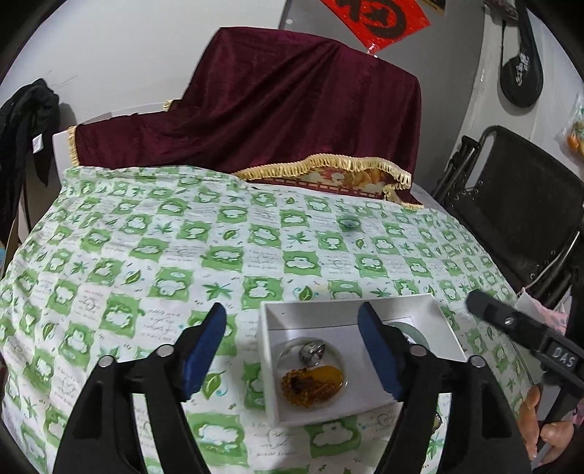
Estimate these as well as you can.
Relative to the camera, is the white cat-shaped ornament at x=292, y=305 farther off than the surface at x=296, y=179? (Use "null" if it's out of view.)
null
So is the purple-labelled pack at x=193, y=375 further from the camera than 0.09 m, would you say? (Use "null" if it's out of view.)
null
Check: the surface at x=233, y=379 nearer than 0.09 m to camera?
No.
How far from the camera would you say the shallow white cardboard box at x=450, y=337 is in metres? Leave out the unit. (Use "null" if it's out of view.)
0.17
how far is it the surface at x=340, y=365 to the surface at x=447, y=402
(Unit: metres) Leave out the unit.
0.14
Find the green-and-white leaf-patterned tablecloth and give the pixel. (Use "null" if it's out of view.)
x=145, y=255
